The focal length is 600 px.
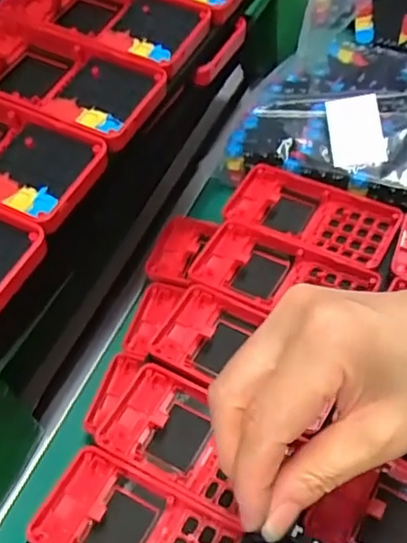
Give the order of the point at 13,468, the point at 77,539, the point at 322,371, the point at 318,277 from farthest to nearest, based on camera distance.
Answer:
the point at 318,277, the point at 13,468, the point at 77,539, the point at 322,371

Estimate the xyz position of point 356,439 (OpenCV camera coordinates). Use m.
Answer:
(0.059, 0.065, 0.225)

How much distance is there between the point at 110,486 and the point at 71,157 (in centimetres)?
18.7

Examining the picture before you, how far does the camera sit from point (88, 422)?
15.25 inches

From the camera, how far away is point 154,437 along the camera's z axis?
358 mm

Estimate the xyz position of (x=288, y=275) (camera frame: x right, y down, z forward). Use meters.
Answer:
(0.060, 0.003, 0.422)

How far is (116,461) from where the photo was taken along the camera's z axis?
34.2 cm

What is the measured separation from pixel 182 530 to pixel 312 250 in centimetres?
20.8

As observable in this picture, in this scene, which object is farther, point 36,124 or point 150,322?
point 150,322

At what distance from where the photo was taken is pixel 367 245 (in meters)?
0.44

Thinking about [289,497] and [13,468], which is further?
[13,468]

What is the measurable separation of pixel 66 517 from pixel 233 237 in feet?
0.74

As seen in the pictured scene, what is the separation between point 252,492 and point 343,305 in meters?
0.08

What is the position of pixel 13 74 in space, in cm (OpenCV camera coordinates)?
(-11.6, -11.9, 37.9)

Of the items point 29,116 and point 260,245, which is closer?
point 29,116

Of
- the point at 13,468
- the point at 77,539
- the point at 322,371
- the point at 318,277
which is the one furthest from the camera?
the point at 318,277

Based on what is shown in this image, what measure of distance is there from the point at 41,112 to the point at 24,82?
0.06 metres

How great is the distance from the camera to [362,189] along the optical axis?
48.3 cm

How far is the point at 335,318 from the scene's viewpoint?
0.21m

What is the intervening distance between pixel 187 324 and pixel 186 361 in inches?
1.17

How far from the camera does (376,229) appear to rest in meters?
0.45

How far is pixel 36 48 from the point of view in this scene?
38.1 cm

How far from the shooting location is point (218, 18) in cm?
39.5
